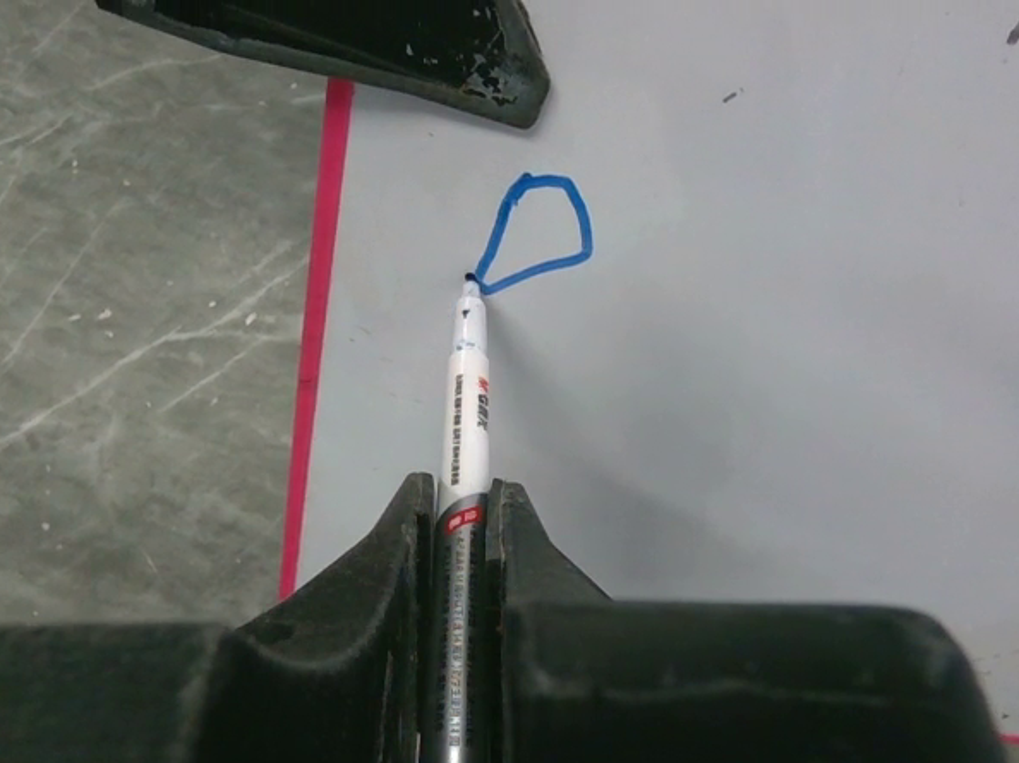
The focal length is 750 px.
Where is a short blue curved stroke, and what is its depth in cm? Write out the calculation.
Pixel: (532, 180)
Opposite edges: (489, 240), (586, 207)
Apparent span = sqrt((586 - 489)^2 + (240 - 207)^2) = 102 px
True span: about 2.6 cm
Depth = focal length * true span / apparent span = 750 * 2.6 / 102 = 19.1 cm
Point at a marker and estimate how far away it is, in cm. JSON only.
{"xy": [450, 719], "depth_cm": 10.1}
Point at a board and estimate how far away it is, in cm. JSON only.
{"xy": [855, 386], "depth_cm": 22.6}
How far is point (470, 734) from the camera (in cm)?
10.1
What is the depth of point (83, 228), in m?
0.365
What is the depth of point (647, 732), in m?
0.031
